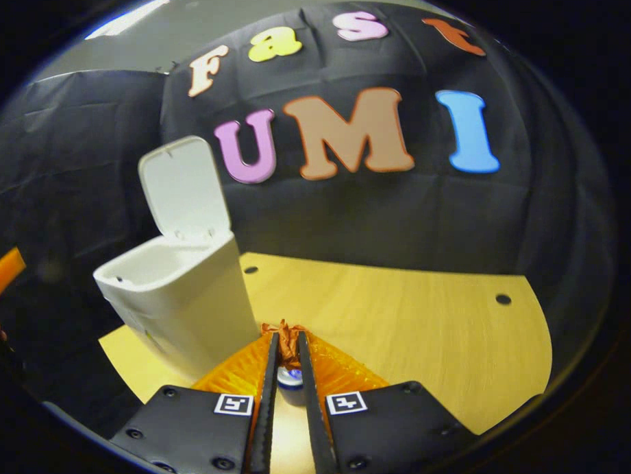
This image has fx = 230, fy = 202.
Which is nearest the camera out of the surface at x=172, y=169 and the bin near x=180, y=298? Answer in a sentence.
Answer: Of the surface at x=172, y=169 and the bin near x=180, y=298, the one in front from the camera's view is the bin near x=180, y=298.
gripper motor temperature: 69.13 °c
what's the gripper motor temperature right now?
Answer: the gripper motor is at 69.13 °c.
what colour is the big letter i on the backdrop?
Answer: light blue
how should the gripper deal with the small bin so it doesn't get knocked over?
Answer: come in slowly from above and avoid bumping its sides or the hinged part.
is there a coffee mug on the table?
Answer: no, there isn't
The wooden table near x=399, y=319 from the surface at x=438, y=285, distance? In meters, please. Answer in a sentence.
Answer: The estimated distance from the surface at x=438, y=285 to the wooden table near x=399, y=319 is 0.202 m.
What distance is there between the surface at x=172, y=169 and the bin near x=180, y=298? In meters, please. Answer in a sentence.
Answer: Going straight from the surface at x=172, y=169 to the bin near x=180, y=298 covers 0.278 m.
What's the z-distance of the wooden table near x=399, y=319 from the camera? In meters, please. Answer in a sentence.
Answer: The wooden table near x=399, y=319 has a depth from the camera of 0.458 m.
